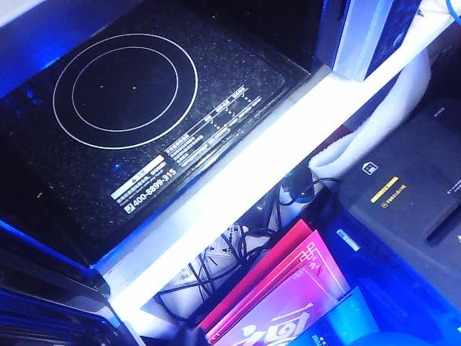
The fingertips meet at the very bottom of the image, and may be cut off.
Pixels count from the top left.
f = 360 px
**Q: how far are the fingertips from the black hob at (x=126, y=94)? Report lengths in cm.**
34.3

